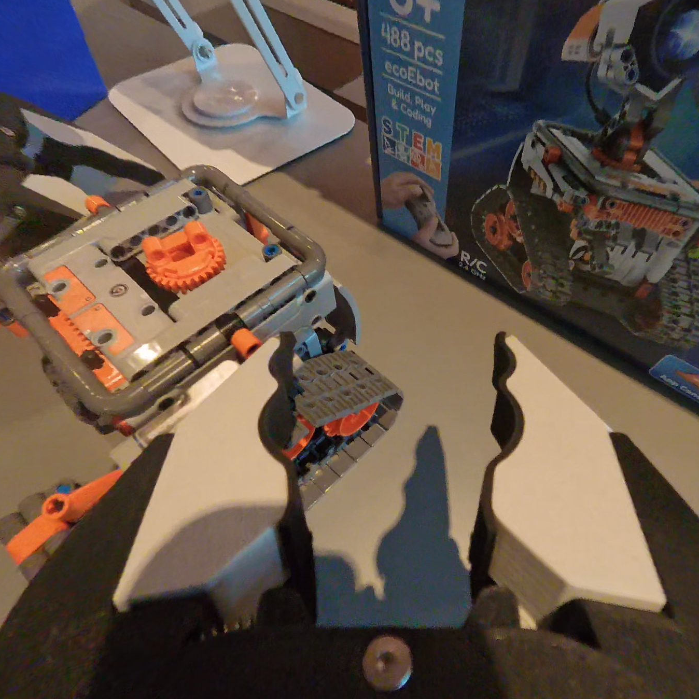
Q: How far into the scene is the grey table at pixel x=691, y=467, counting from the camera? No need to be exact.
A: 8 inches or so.
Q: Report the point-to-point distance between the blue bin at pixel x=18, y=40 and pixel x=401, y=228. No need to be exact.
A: My estimate is 14 inches.
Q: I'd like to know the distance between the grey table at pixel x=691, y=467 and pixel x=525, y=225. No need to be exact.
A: Just about 7 inches.
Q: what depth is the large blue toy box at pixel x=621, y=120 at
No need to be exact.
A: Its depth is about 6 inches.
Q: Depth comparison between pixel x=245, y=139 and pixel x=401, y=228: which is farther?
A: Pixel x=245, y=139, I'd say.
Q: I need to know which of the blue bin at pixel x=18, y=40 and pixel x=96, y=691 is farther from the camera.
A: The blue bin at pixel x=18, y=40, it's more distant.
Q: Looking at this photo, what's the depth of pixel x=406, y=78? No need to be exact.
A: Looks like 9 inches.
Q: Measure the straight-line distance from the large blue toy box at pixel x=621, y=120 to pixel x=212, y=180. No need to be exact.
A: Around 7 inches.
